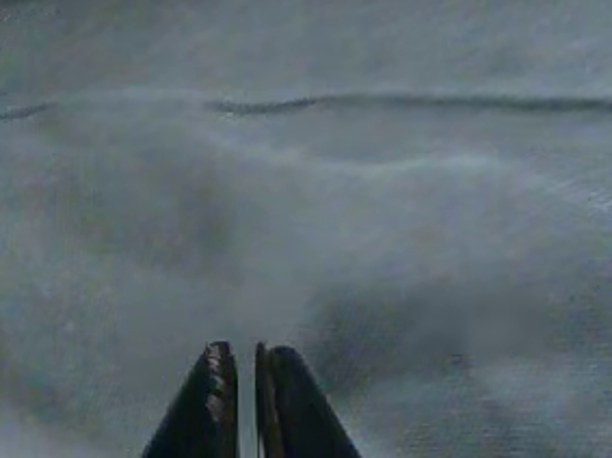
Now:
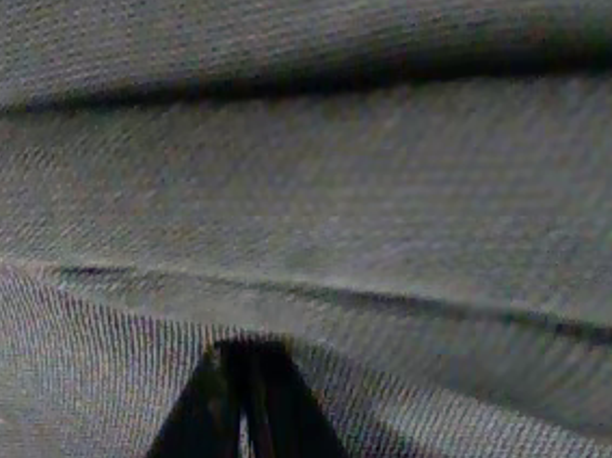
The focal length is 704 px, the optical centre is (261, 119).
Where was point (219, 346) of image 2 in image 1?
on the gripper
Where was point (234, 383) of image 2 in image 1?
on the gripper
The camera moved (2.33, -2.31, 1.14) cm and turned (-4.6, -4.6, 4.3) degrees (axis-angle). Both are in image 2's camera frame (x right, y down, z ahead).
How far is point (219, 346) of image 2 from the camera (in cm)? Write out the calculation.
Same point in image 1: it moves with the camera, so can't triangulate
Depth ≈ 8.8 cm
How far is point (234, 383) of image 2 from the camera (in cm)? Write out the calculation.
Same point in image 1: it moves with the camera, so can't triangulate
Depth ≈ 8.0 cm
